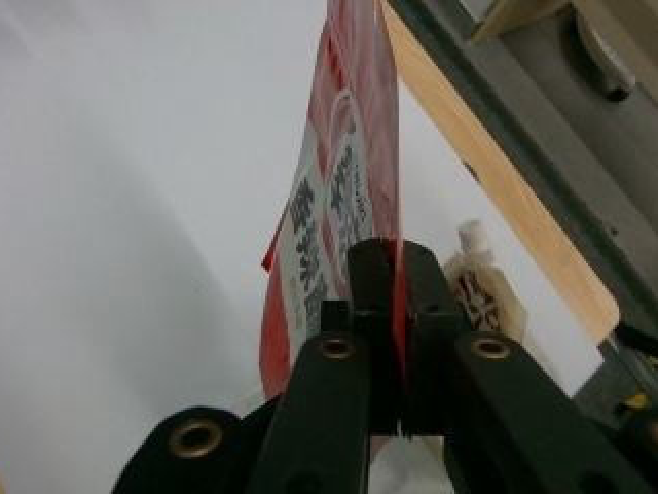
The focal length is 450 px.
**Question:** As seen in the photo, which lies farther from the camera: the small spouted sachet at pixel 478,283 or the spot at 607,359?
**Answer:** spot at 607,359

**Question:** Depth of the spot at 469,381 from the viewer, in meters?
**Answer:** 0.064

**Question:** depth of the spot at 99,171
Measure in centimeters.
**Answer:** 38.9

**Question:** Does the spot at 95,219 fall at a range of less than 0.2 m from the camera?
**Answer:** No.

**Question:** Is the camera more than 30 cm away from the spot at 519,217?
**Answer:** Yes.

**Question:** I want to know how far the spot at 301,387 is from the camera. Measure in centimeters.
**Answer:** 6.4

